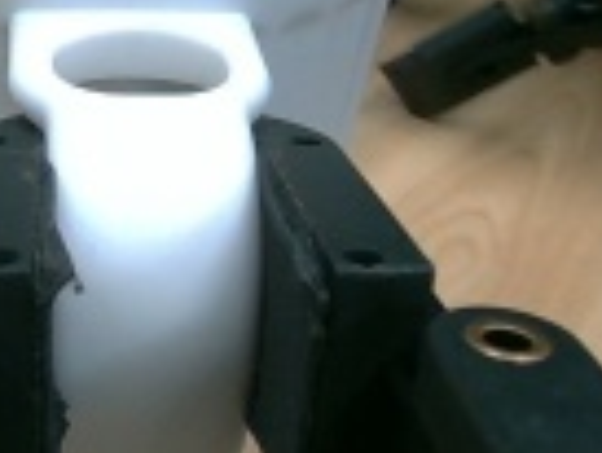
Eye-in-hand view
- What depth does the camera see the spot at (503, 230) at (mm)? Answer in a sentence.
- The spot at (503, 230) lies at roughly 285 mm from the camera.
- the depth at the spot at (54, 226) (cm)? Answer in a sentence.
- The z-distance from the camera to the spot at (54, 226) is 8.4 cm.
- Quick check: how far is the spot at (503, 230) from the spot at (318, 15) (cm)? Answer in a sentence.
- As the crow flies, the spot at (503, 230) to the spot at (318, 15) is 17.6 cm.
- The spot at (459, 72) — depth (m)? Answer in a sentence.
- The distance between the lens and the spot at (459, 72) is 0.299 m.
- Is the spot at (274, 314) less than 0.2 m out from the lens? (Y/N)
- Y
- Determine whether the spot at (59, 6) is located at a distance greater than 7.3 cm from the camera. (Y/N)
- Y
